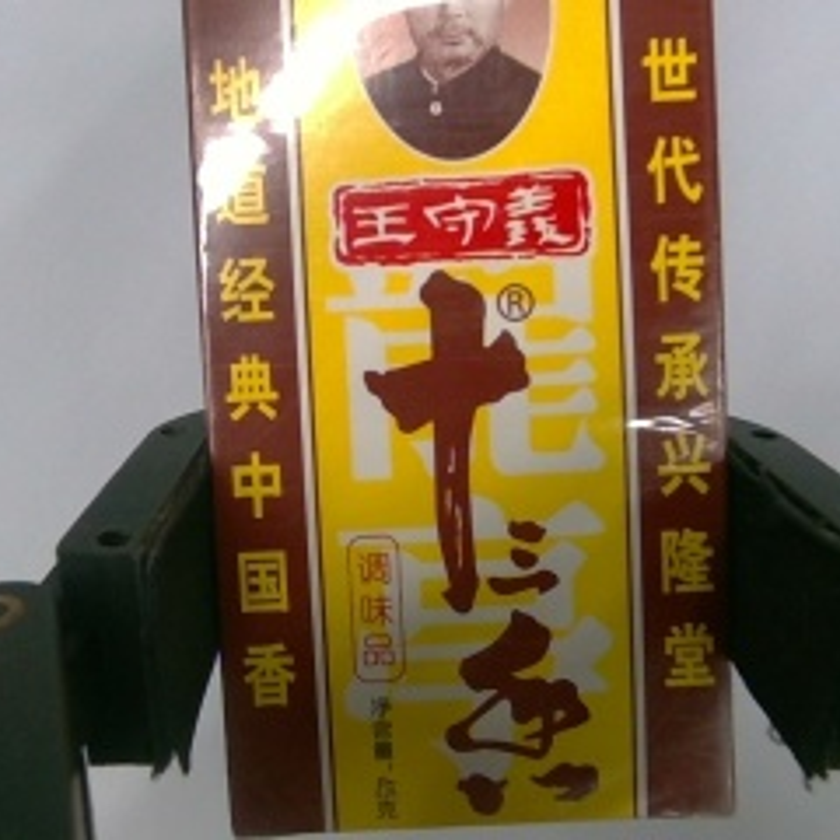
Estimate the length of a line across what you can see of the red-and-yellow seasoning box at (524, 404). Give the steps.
Actual size: about 5.2 cm
Edges: (210, 418), (724, 396)
Apparent size = sqrt((724 - 210)^2 + (418 - 396)^2) = 514 px
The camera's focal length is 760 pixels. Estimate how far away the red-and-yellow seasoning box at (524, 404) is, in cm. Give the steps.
Distance = focal length * actual size / apparent size = 760 * 5.2 / 514 = 7.7 cm
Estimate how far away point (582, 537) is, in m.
0.077
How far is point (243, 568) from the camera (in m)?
0.078
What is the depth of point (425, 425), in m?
0.077
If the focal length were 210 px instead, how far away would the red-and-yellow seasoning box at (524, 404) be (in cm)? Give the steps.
Distance = focal length * actual size / apparent size = 210 * 5.2 / 514 = 2.1 cm
